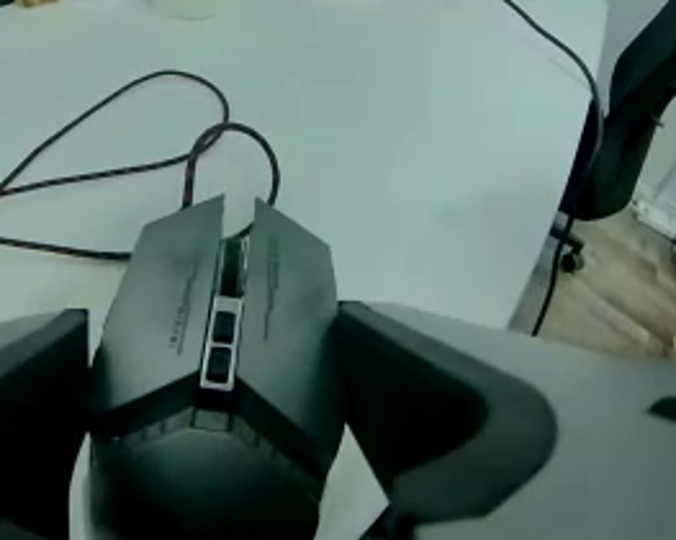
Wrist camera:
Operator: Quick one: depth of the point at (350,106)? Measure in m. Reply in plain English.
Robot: The image puts the point at (350,106) at a depth of 0.256 m.
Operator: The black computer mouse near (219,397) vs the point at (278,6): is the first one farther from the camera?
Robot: no
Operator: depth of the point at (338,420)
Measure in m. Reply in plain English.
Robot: The camera is separated from the point at (338,420) by 0.109 m.
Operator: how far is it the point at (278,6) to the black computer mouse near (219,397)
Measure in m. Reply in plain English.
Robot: Measured in 3D, the distance from the point at (278,6) to the black computer mouse near (219,397) is 0.391 m.
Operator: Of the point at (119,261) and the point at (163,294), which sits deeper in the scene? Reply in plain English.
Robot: Of the pair the point at (119,261) and the point at (163,294), the one farther out is the point at (119,261).
